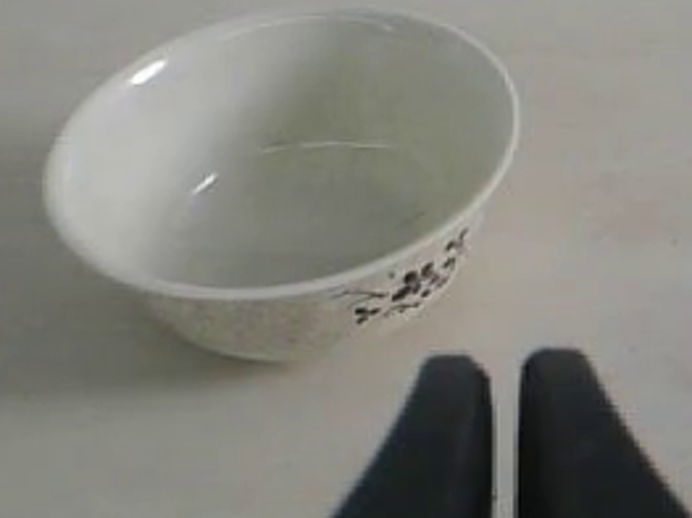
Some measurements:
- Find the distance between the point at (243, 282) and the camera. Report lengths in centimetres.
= 38.1
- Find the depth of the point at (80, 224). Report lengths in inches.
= 13.5
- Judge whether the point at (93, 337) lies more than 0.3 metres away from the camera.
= Yep
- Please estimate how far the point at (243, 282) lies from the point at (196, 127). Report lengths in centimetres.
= 5.1
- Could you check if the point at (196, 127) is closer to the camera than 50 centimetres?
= Yep
